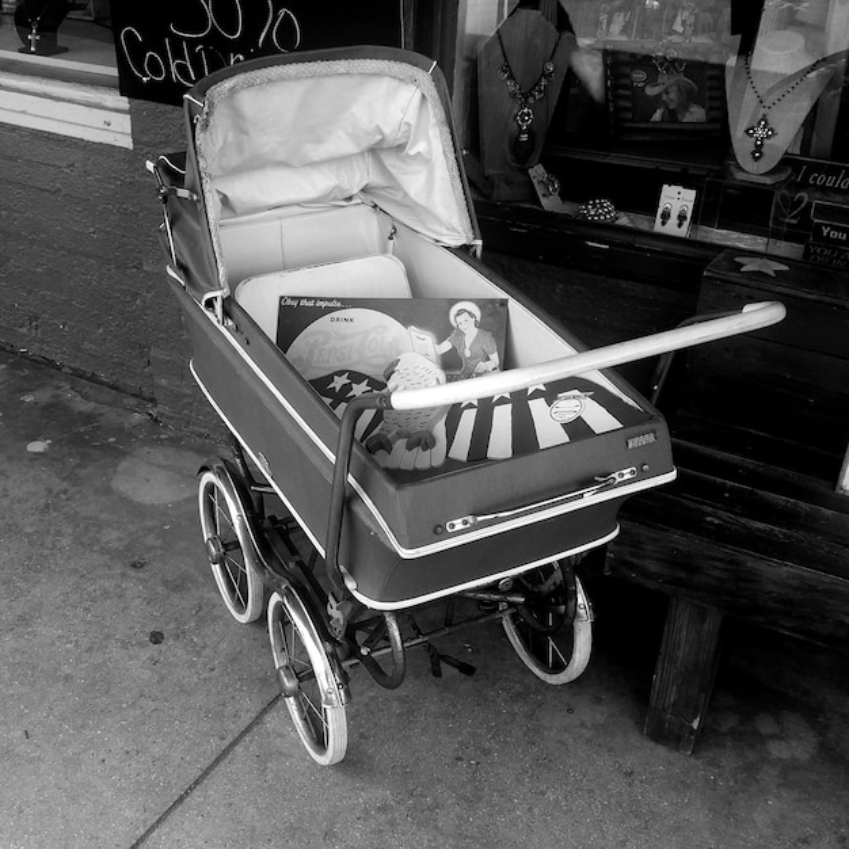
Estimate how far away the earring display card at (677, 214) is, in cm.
310.4
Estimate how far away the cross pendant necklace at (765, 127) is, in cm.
295.4
